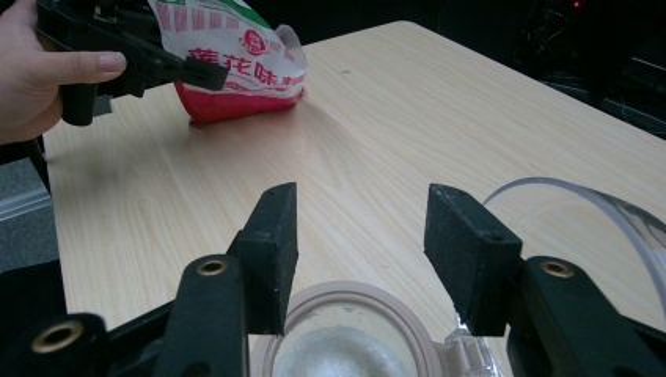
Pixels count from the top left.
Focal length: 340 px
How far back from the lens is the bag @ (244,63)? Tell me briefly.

13.0 inches, roughly.

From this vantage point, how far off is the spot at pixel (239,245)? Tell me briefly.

Estimated at 2.8 inches.

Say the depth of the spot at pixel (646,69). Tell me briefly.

Maybe 67.9 inches.

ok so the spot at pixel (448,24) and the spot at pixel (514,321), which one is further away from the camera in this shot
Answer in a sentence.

The spot at pixel (448,24) is deeper.

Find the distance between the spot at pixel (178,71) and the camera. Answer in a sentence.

It's about 11.3 inches away.

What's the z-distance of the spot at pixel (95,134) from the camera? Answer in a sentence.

The camera is 15.5 inches from the spot at pixel (95,134).

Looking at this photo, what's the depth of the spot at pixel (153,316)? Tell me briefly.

Roughly 2.6 inches.

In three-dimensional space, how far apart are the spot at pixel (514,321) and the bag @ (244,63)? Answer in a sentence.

I'd say 12.8 inches.

